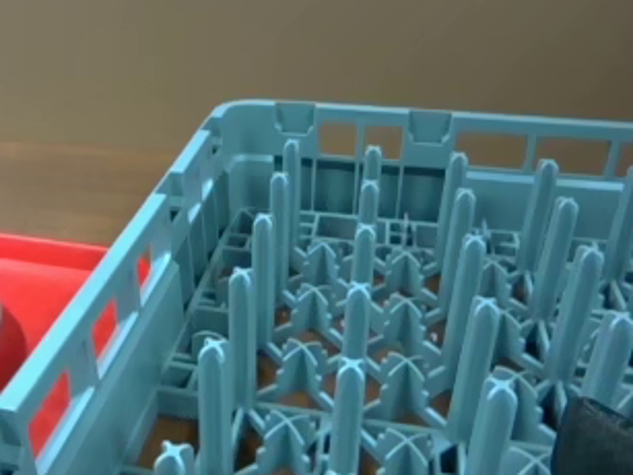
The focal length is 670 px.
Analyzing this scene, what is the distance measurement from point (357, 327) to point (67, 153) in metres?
0.405

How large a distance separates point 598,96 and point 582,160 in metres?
0.116

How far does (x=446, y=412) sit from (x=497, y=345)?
0.056 meters

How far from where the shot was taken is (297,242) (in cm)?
47.1

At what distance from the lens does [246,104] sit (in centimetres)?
47.4

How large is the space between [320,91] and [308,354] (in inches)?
12.45

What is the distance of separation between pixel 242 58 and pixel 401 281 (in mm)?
273

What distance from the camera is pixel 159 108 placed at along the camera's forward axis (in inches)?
24.59

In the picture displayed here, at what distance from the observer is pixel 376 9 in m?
0.562

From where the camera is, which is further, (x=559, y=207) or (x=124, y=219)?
(x=124, y=219)

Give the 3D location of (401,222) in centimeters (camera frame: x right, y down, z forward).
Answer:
(5.9, -1.2, 48.9)

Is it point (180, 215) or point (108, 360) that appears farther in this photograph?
point (180, 215)

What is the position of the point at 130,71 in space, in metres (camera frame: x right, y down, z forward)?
(-0.176, -0.157, 0.608)

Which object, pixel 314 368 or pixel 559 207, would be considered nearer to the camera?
pixel 314 368

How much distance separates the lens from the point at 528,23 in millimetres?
559

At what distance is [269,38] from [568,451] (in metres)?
0.531

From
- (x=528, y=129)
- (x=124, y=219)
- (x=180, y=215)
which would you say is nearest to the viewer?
(x=180, y=215)

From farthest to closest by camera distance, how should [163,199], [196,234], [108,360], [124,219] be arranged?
[124,219] > [196,234] > [163,199] > [108,360]

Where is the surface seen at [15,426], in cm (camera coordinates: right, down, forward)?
(-9.7, 6.1, 21.0)

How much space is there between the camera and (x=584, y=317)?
0.355 meters

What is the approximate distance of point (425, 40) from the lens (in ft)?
1.877

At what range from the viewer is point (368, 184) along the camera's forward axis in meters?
0.395

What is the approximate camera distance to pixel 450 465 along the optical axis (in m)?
0.322
